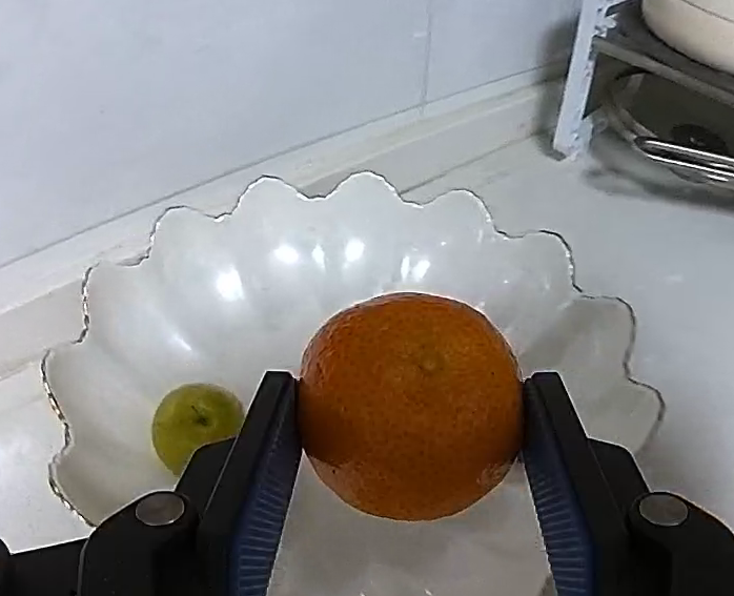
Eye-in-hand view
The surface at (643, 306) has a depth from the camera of 41.6 centimetres.
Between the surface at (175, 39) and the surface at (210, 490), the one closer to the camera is the surface at (210, 490).
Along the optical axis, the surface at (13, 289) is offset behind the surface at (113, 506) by 8.9 centimetres.
